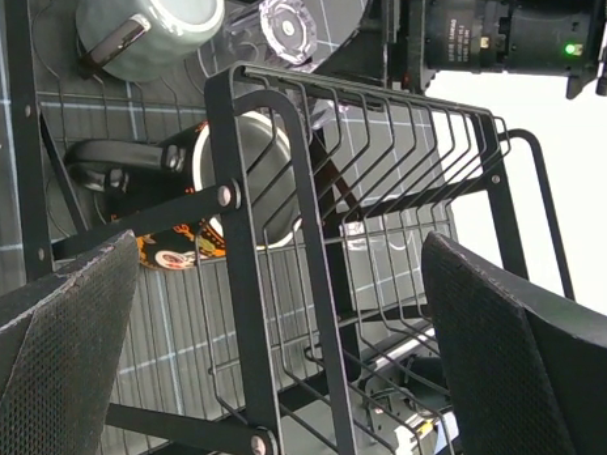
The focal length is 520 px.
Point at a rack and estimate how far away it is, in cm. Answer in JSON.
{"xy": [200, 395], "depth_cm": 44.3}
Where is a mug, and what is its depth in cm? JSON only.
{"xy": [139, 175], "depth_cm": 35.3}
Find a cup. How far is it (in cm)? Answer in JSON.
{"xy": [156, 5], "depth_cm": 35.5}
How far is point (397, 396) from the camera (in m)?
0.621
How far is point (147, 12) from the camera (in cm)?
35.5
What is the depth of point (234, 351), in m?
0.479
